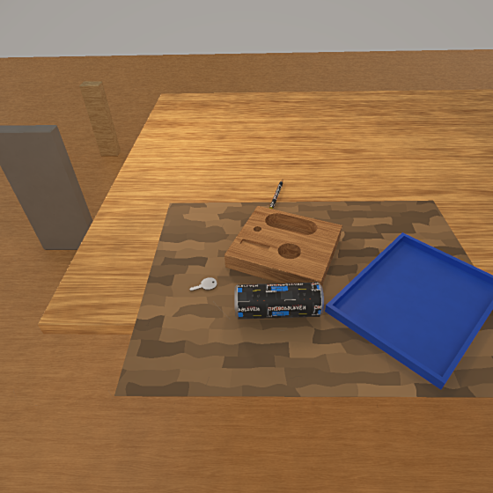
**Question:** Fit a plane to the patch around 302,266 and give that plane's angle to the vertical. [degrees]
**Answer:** 90

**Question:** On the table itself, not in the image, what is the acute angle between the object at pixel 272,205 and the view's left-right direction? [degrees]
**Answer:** 74

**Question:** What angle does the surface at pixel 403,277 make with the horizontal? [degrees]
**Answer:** 0

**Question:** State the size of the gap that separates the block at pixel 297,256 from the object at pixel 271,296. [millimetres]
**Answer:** 8

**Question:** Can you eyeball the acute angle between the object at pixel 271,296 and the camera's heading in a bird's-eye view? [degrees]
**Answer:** 90

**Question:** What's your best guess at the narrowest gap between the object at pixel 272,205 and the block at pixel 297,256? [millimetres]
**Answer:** 22

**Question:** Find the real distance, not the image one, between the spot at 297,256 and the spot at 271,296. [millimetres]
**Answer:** 148

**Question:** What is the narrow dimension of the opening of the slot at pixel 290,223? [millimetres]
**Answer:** 46

